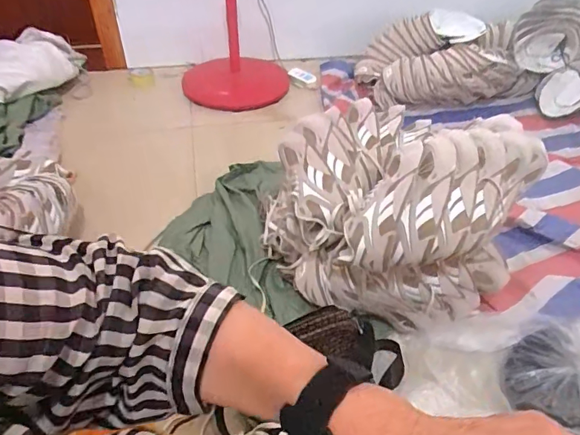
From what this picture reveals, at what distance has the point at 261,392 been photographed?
259 mm

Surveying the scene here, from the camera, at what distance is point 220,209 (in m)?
1.213

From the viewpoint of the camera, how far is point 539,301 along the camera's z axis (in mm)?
1016

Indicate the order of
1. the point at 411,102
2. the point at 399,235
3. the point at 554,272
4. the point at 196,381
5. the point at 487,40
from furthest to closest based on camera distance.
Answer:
the point at 487,40 → the point at 411,102 → the point at 554,272 → the point at 399,235 → the point at 196,381

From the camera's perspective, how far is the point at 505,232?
3.835 feet

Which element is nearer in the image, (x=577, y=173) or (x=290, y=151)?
(x=290, y=151)

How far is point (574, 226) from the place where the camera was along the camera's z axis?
1180mm

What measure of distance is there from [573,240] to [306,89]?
3.693 ft

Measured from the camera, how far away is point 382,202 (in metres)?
0.779

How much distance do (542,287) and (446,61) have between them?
852 millimetres

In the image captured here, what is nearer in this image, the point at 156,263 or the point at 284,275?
the point at 156,263

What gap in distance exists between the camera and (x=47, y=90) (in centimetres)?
175.7

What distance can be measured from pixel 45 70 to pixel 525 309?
1973 millimetres

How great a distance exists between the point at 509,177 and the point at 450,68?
34.89 inches

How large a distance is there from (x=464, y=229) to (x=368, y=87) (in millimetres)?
1115

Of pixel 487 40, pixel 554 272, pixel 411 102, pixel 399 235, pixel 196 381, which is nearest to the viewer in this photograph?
pixel 196 381

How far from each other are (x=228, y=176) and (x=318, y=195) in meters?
0.490

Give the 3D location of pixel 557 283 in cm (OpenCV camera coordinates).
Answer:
(61.9, 15.3, 105.1)

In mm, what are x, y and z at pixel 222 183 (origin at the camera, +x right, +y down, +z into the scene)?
(-188, -93, 1262)

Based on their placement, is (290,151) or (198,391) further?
(290,151)

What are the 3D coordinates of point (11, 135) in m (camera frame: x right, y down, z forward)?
(-0.947, -0.281, 1.550)

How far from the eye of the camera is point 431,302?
890 millimetres

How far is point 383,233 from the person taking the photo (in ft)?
2.504
